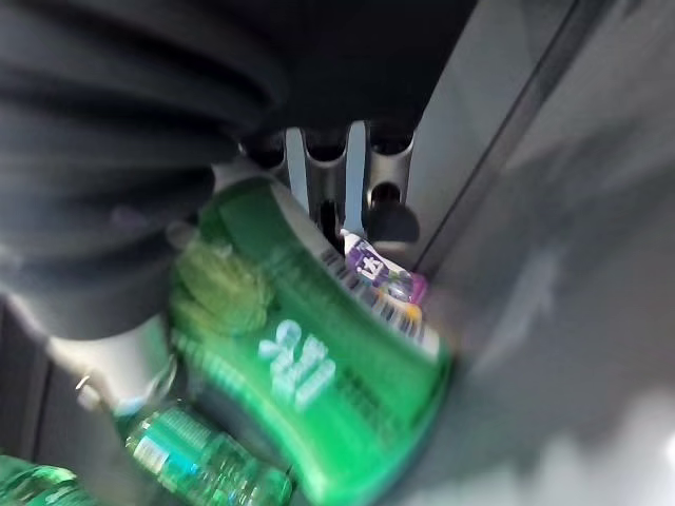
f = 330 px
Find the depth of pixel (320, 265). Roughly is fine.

8 centimeters

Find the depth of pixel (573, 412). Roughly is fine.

7 centimeters

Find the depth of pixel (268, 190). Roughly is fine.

9 centimeters

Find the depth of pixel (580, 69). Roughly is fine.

15 centimeters

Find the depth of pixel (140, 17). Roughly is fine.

4 centimeters

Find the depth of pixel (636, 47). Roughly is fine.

12 centimeters

